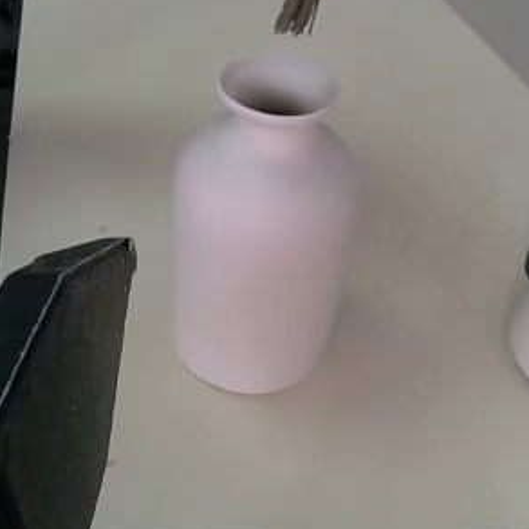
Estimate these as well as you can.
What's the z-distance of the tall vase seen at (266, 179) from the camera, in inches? ~10.1 inches.
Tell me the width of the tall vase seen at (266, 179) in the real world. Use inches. ~2.8 inches.
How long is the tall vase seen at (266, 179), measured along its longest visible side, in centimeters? ~14.4 centimeters.
